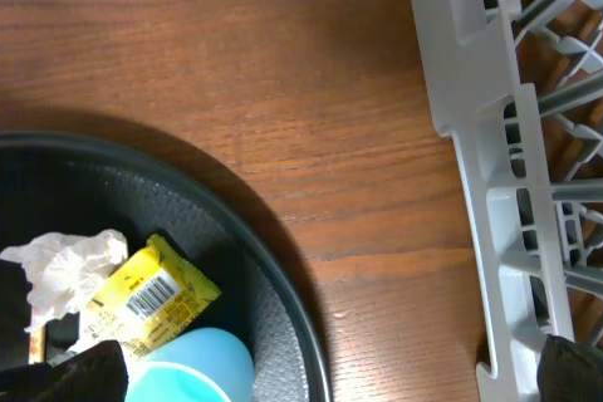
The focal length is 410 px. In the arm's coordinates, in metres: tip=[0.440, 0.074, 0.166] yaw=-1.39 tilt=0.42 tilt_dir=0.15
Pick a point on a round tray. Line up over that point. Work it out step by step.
Round tray: pixel (29, 184)
Going straight down, the gripper lands at: (328, 273)
Offset right in the image ≈ -0.193 m
Offset up in the image ≈ 0.057 m
Image right, in the arm's axes = (cos(yaw), sin(yaw)) = (cos(-1.39), sin(-1.39)) = (0.180, -0.984)
Image up, in the arm's axes = (-sin(yaw), cos(yaw)) = (0.984, 0.180)
Move = offset right × image right + offset up × image up = -0.193 × (0.180, -0.984) + 0.057 × (0.984, 0.180) = (0.021, 0.200) m
Target = tip + move = (0.440, 0.074) + (0.021, 0.200) = (0.461, 0.274) m
Distance to move = √(0.021² + 0.200²) = 0.201 m
Lined up before moving (within 0.02 m)? 0.201 ≥ 0.02, so no
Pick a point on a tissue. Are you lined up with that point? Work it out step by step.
Tissue: pixel (68, 263)
Going straight down, the gripper lands at: (328, 273)
Offset right in the image ≈ -0.146 m
Offset up in the image ≈ 0.010 m
Image right, in the arm's axes = (cos(yaw), sin(yaw)) = (cos(-1.39), sin(-1.39)) = (0.180, -0.984)
Image up, in the arm's axes = (-sin(yaw), cos(yaw)) = (0.984, 0.180)
Move = offset right × image right + offset up × image up = -0.146 × (0.180, -0.984) + 0.010 × (0.984, 0.180) = (-0.016, 0.145) m
Target = tip + move = (0.440, 0.074) + (-0.016, 0.145) = (0.424, 0.219) m
Distance to move = √((-0.016)² + 0.145²) = 0.146 m
Lined up (within 0.02 m)? 0.146 ≥ 0.02, so no
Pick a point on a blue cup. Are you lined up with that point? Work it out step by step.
Blue cup: pixel (189, 396)
Going straight down, the gripper lands at: (328, 273)
Offset right in the image ≈ -0.090 m
Offset up in the image ≈ -0.080 m
Image right, in the arm's axes = (cos(yaw), sin(yaw)) = (cos(-1.39), sin(-1.39)) = (0.180, -0.984)
Image up, in the arm's axes = (-sin(yaw), cos(yaw)) = (0.984, 0.180)
Move = offset right × image right + offset up × image up = -0.090 × (0.180, -0.984) + (-0.080) × (0.984, 0.180) = (-0.095, 0.074) m
Target = tip + move = (0.440, 0.074) + (-0.095, 0.074) = (0.345, 0.148) m
Distance to move = √((-0.095)² + 0.074²) = 0.120 m
Lined up (within 0.02 m)? 0.120 ≥ 0.02, so no
